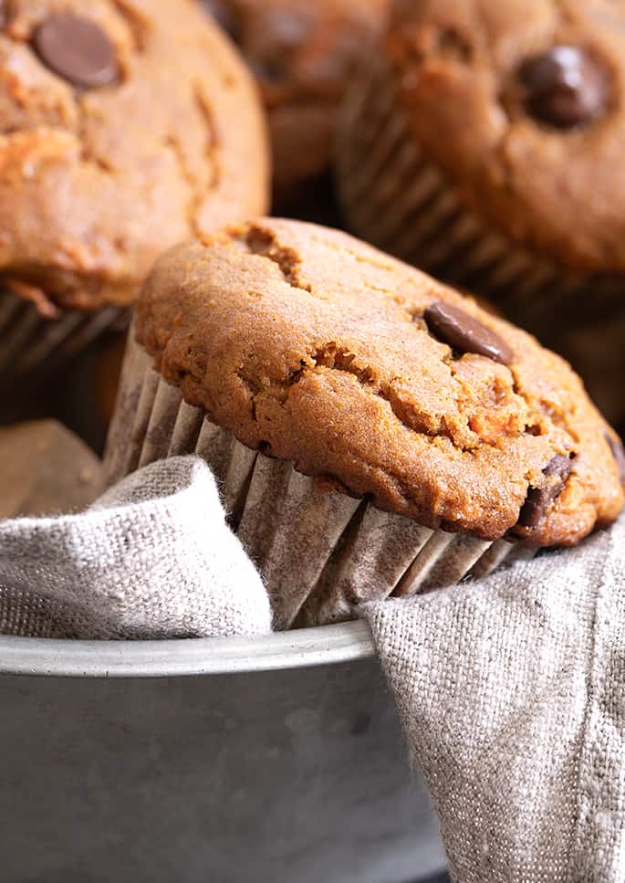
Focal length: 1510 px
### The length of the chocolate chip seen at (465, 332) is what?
1.5 centimeters

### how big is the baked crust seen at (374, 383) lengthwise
7.5 centimeters

